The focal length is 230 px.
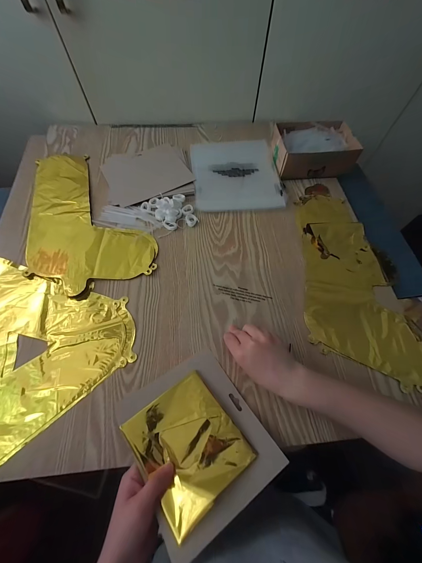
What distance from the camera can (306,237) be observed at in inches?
20.04

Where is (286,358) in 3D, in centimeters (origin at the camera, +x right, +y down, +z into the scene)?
(10.3, 10.6, 31.8)

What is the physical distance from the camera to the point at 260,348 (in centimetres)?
32.0

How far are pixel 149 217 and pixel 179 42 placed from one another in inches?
17.59

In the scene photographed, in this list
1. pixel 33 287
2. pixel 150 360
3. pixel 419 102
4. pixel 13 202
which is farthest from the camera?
pixel 419 102

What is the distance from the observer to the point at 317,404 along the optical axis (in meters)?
0.302

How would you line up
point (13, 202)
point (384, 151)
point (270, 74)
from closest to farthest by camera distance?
point (13, 202), point (270, 74), point (384, 151)

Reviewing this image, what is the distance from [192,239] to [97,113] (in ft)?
1.624

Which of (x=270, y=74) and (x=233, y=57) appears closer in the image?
(x=233, y=57)

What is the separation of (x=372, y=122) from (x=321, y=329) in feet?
2.597

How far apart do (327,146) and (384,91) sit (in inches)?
15.50

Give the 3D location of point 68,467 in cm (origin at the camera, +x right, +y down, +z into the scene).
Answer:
(-19.8, 25.7, 32.1)

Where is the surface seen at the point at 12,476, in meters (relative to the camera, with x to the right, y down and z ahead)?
(-0.276, 0.270, 0.321)

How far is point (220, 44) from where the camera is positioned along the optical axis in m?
0.574

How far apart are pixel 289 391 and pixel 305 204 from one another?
1.401ft

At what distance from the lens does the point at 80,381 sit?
0.367m

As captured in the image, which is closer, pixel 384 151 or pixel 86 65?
pixel 86 65

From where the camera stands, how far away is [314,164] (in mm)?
572

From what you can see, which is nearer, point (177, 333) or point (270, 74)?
point (177, 333)

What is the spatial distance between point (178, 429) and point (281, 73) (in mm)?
1139

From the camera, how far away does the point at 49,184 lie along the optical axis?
1.835 feet

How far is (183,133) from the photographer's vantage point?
2.222 ft

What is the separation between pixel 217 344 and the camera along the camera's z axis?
0.401m
